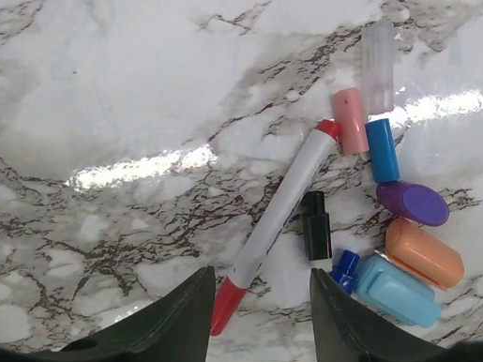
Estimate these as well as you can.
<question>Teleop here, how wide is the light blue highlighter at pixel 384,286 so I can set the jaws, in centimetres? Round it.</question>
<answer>2</answer>
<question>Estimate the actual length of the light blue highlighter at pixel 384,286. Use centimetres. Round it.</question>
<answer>5</answer>
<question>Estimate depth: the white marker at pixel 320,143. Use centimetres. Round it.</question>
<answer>17</answer>
